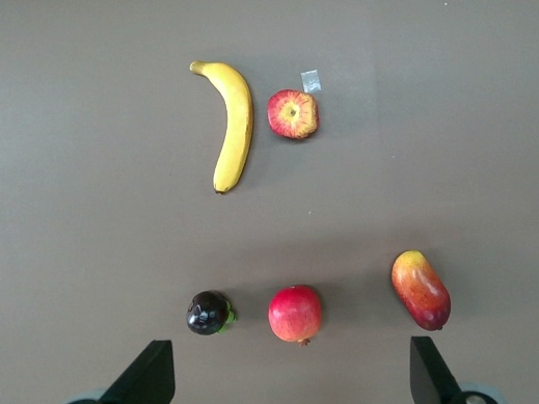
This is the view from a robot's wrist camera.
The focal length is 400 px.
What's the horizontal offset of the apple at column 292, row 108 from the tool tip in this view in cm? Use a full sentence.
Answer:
The left/right gap between the gripper fingers and the apple at column 292, row 108 measures 2.7 cm left.
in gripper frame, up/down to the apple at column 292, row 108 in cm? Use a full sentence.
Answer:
The up/down offset of the apple at column 292, row 108 from the tool axis, in the tool frame, is 14.4 cm up.
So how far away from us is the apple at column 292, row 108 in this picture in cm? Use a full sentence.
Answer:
The apple at column 292, row 108 appears at a camera distance of 53.0 cm.
